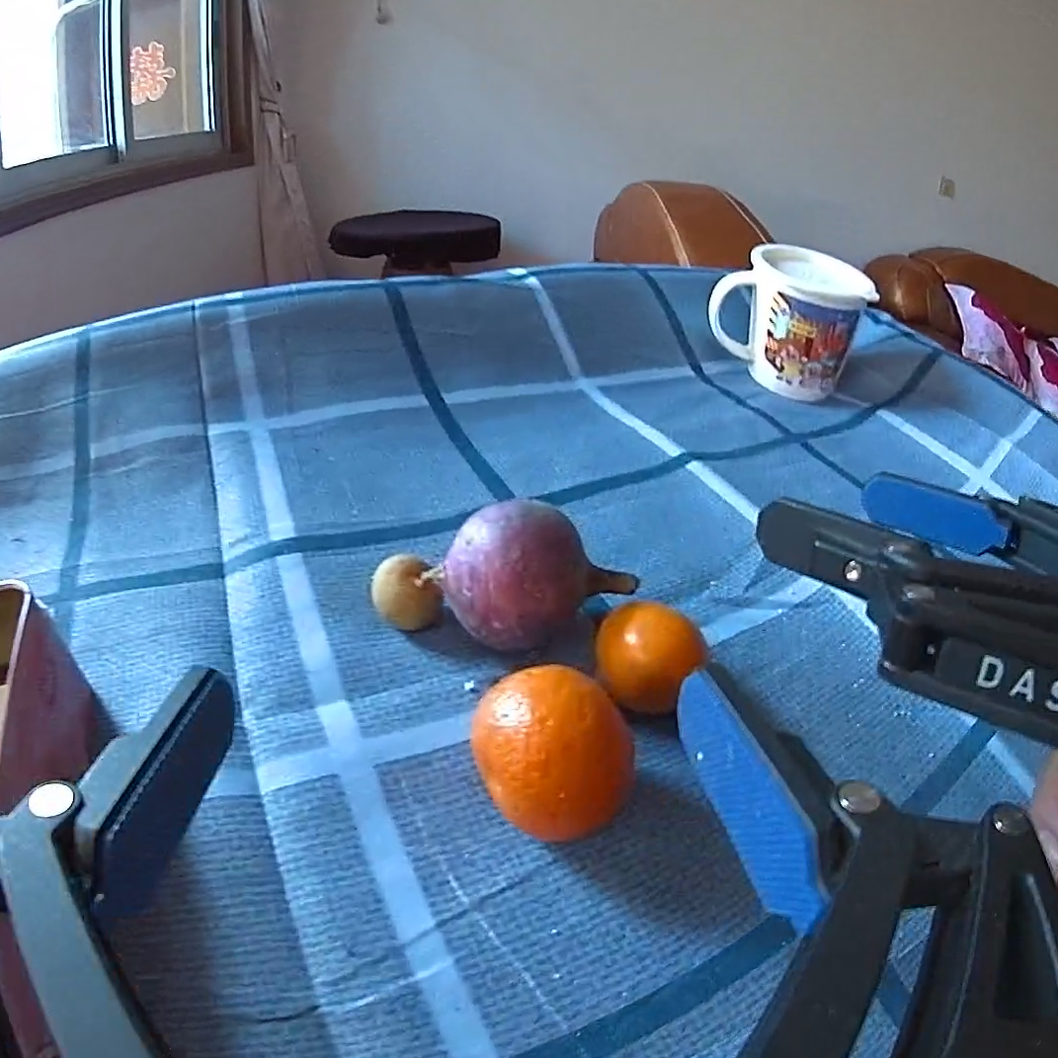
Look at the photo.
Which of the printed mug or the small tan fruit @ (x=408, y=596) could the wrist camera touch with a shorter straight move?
The small tan fruit.
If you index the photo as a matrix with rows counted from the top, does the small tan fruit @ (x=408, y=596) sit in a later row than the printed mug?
Yes.
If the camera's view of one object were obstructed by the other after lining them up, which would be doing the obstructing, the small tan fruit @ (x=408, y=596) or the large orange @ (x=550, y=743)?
The large orange.
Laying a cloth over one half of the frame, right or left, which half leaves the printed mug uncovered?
Left.
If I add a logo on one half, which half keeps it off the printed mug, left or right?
Left.
